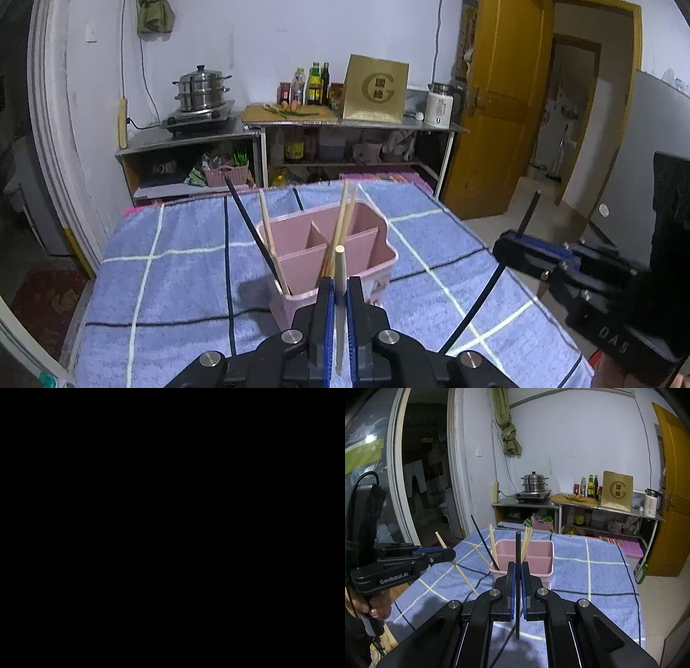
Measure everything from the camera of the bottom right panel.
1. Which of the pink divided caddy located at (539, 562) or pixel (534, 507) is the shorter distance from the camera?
the pink divided caddy located at (539, 562)
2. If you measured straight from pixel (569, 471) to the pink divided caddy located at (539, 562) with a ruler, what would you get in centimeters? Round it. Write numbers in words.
one hundred forty-one centimetres
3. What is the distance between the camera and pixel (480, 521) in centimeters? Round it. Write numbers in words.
one hundred thirty-seven centimetres
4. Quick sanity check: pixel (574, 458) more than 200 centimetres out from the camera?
no
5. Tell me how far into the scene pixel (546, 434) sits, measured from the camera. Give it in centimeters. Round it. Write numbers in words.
one hundred twenty-five centimetres
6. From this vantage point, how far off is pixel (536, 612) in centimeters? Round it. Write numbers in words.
six centimetres
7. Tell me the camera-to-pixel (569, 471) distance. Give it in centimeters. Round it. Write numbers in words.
one hundred thirty-four centimetres
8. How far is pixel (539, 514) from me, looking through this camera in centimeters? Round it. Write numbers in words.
one hundred thirty-four centimetres
